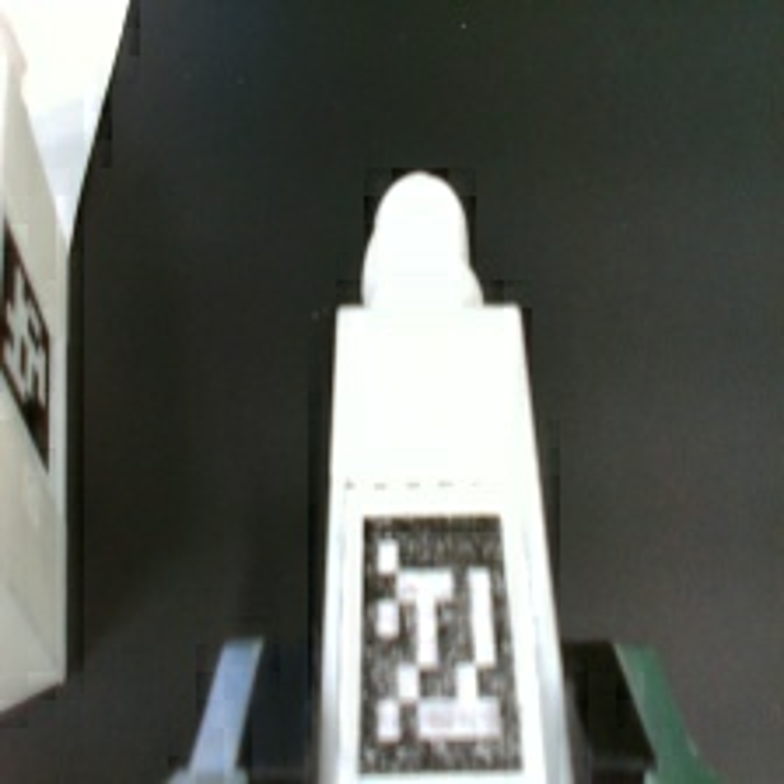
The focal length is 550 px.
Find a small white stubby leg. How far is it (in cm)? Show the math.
Pixel: (432, 456)
Opposite edges: (330, 477), (537, 477)
Apparent size = 537 - 330 = 207 px
Physical size ≈ 2.7 cm
Depth = focal length · physical size / apparent size = 550 · 2.7 / 207 = 7.2 cm
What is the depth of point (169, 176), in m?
0.141
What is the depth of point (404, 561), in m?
0.067
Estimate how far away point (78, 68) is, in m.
0.154
